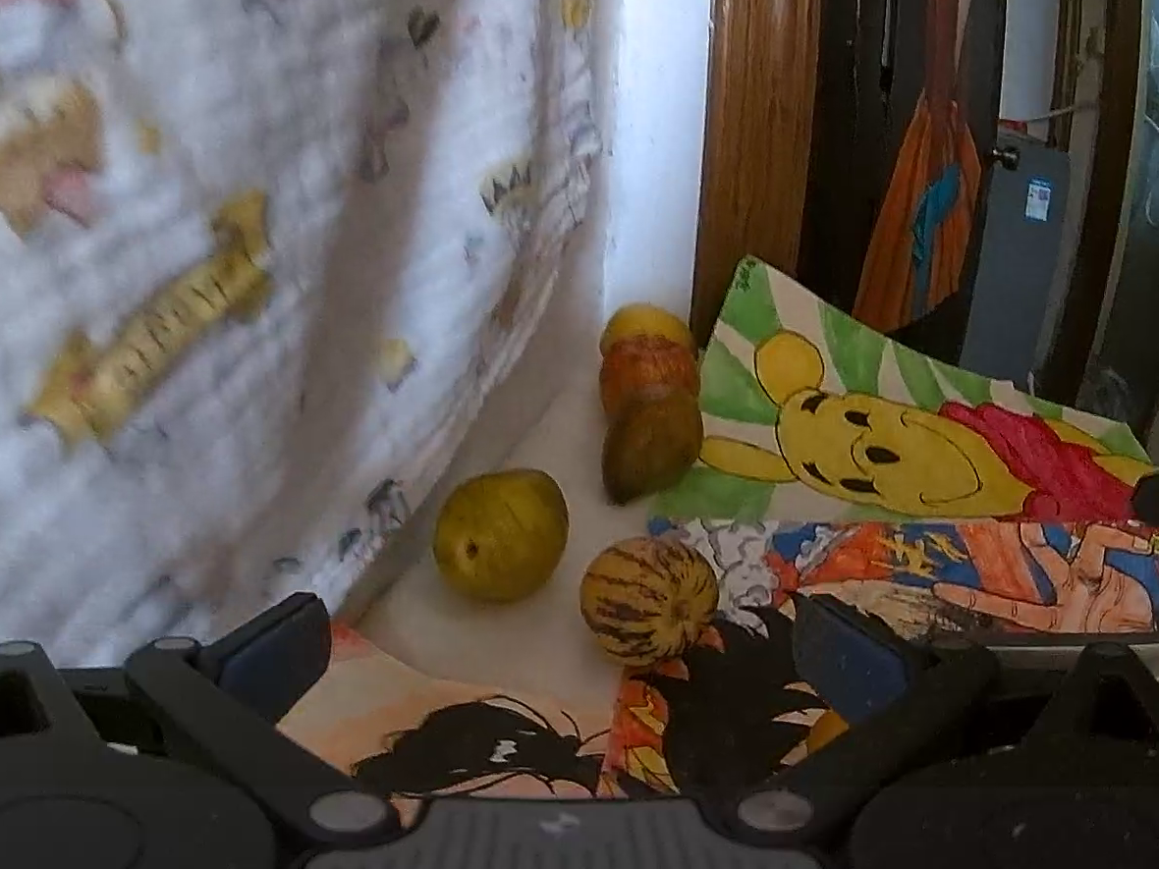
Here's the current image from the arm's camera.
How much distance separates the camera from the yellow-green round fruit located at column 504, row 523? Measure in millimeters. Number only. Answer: 290
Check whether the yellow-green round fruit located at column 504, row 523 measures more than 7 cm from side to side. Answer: nope
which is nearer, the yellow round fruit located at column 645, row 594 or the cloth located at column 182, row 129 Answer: cloth
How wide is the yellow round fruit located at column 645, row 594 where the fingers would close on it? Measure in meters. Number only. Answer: 0.050
